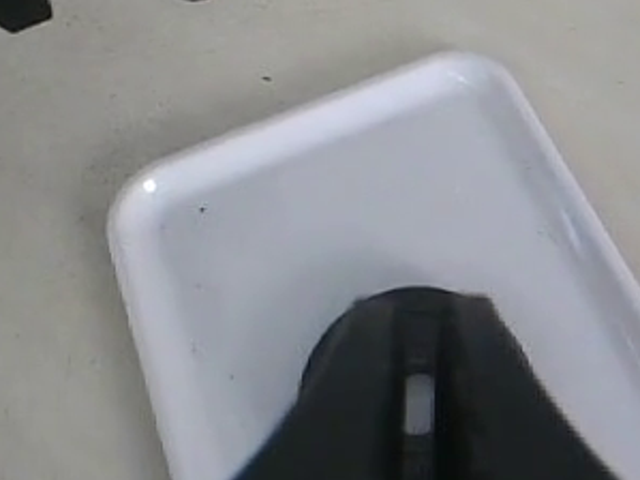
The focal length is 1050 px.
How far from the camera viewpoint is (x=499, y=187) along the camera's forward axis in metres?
0.474

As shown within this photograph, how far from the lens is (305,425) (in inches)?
3.58

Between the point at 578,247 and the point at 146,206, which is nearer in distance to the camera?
the point at 578,247

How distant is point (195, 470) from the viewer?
17.10 inches

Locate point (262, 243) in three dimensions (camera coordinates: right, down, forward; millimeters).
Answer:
(-25, 1, 478)

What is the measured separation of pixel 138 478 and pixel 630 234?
22.5 centimetres

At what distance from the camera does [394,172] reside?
0.486 m

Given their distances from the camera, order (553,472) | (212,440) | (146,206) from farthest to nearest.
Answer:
(146,206) > (212,440) > (553,472)

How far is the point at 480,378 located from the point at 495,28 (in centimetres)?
44.0

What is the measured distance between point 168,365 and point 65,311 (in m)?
0.056

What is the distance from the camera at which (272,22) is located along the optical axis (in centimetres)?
53.8

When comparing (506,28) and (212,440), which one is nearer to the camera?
(212,440)

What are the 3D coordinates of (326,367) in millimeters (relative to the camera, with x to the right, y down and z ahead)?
(1, 12, 101)

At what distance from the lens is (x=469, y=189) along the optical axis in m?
0.476

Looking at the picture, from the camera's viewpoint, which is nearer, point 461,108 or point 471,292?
point 471,292

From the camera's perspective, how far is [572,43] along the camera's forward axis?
0.504m

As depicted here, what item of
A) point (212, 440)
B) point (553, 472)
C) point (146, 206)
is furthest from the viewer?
point (146, 206)

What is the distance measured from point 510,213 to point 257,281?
0.376 feet

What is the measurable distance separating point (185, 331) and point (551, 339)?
154 mm

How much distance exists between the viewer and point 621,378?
0.426 m

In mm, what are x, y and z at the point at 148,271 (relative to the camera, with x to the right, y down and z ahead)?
(-74, 13, 477)

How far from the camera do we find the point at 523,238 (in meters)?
0.461

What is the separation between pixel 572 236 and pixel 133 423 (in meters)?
0.197
